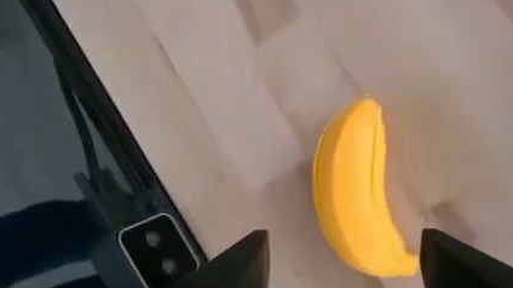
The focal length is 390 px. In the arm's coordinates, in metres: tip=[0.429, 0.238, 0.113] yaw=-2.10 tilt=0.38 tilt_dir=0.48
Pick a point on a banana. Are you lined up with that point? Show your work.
Banana: pixel (359, 190)
Spot straight below the gripper: (398, 180)
Offset right in the picture ≈ -0.016 m
Offset up in the picture ≈ -0.001 m
Picture right, in the arm's axes = (cos(yaw), sin(yaw)) = (cos(-2.10), sin(-2.10)) = (-0.505, -0.863)
Picture up, in the arm's axes = (-sin(yaw), cos(yaw)) = (0.863, -0.505)
Move = offset right × picture right + offset up × picture up = -0.016 × (-0.505, -0.863) + (-0.001) × (0.863, -0.505) = (0.007, 0.014) m
Target = tip + move = (0.429, 0.238) + (0.007, 0.014) = (0.436, 0.252) m
Length of the move = √(0.007² + 0.014²) = 0.016 m
Lined up (within 0.02 m)? 0.016 < 0.02, so yes
